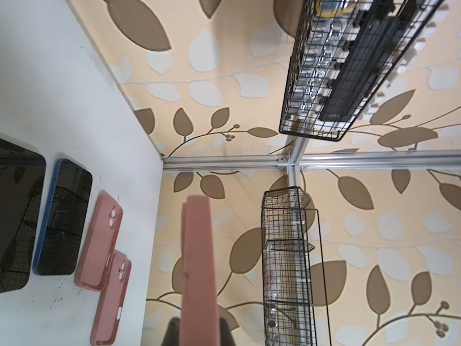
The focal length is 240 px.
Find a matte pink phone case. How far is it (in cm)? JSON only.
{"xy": [198, 341], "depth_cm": 6.9}
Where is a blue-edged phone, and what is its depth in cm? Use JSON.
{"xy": [61, 233], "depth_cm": 33.0}
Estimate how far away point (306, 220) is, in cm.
67.7
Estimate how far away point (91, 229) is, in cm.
39.9
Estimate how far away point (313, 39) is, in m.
0.243
